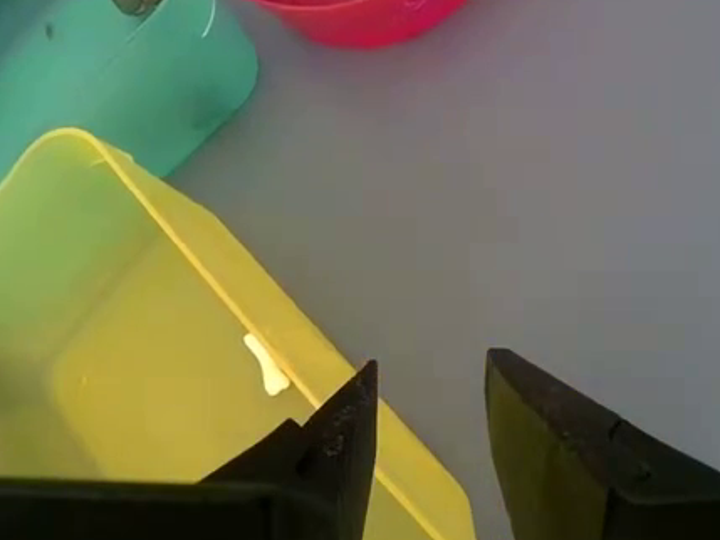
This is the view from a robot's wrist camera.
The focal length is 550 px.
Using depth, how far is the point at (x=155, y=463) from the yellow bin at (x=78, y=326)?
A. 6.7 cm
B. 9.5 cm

A

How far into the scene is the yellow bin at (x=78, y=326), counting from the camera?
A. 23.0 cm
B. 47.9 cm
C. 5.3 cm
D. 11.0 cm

A

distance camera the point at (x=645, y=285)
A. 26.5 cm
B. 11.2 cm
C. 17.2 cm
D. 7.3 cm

C

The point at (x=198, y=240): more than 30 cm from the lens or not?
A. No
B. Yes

A

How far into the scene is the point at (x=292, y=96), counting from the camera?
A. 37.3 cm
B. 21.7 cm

B

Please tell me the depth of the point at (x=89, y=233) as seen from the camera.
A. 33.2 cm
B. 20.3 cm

B

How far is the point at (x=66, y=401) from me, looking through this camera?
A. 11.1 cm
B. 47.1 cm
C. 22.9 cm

C

